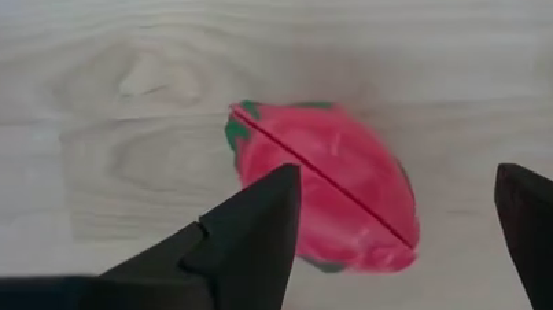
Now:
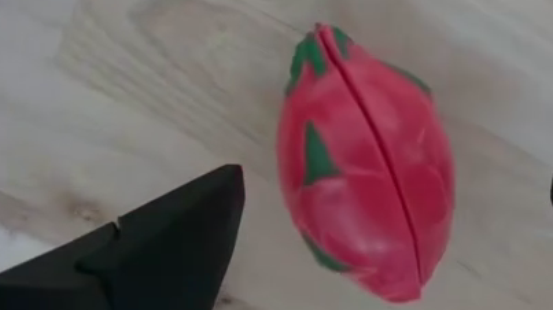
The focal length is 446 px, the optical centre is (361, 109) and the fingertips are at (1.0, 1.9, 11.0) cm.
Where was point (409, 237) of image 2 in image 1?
[370, 216]
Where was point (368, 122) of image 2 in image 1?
[295, 155]
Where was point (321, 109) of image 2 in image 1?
[260, 164]
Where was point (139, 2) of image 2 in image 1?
[109, 158]
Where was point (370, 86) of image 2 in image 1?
[287, 129]
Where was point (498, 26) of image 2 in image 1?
[375, 22]
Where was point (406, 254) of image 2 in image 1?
[379, 230]
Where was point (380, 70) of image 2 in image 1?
[289, 113]
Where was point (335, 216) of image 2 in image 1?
[309, 230]
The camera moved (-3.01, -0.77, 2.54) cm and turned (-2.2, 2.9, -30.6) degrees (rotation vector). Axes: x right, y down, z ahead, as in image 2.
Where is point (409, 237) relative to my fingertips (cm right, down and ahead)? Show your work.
In image 1: (370, 216)
Lens distortion: small
With the camera's turn undone = (370, 216) rotated by (2.2, -2.9, 30.6) degrees = (297, 183)
Disparity in x = 297 - 409 = -112 px
Pixels from centre = 297 - 361 = -64 px
Depth = (focal length * move right - pixels from centre * move ahead) / disparity = (446 * (-3.01) - (-64) * 2.54) / (-112) = (-1342.46 - (-162.56)) / (-112) = -1179.9 / (-112) = 10.5 cm
Right of the camera = (x - centre x) * depth / focal length = (409 - 361) * 10.5 / 446 = 1.1 cm
Down from the camera = (y - centre y) * depth / focal length = (237 - 109) * 10.5 / 446 = 3.0 cm
From the fingertips = (right, down, depth) - fingertips = (1.1, 3.0, 10.5) - (1.0, 1.9, 11.0) = (0.1, 1.1, -0.5) cm
Between the fingers? yes
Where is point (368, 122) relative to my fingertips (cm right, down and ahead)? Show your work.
In image 1: (295, 155)
Lens distortion: small
With the camera's turn undone = (295, 155) rotated by (2.2, -2.9, 30.6) degrees = (263, 93)
Disparity in x = 263 - 368 = -105 px
Pixels from centre = 263 - 361 = -98 px
Depth = (focal length * move right - pixels from centre * move ahead) / disparity = (446 * (-3.01) - (-98) * 2.54) / (-105) = (-1342.46 - (-248.92)) / (-105) = -1093.54 / (-105) = 10.4 cm
Right of the camera = (x - centre x) * depth / focal length = (368 - 361) * 10.4 / 446 = 0.2 cm
Down from the camera = (y - centre y) * depth / focal length = (122 - 109) * 10.4 / 446 = 0.3 cm
From the fingertips = (right, down, depth) - fingertips = (0.2, 0.3, 10.4) - (1.0, 1.9, 11.0) = (-0.8, -1.6, -0.6) cm
Between the fingers? maybe
